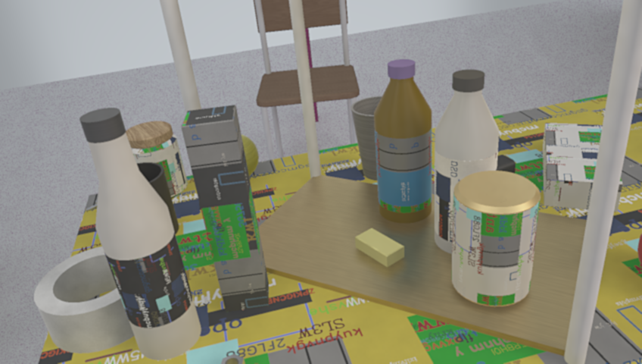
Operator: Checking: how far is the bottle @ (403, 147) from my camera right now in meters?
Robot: 0.587 metres
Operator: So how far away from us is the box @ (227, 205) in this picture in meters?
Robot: 0.480 metres
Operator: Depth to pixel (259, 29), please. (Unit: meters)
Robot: 2.448 metres
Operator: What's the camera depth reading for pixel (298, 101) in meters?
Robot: 2.204 metres
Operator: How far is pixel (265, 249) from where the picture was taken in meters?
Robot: 0.616 metres
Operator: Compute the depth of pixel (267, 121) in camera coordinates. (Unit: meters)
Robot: 2.253 metres
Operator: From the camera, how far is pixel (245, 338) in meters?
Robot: 0.504 metres
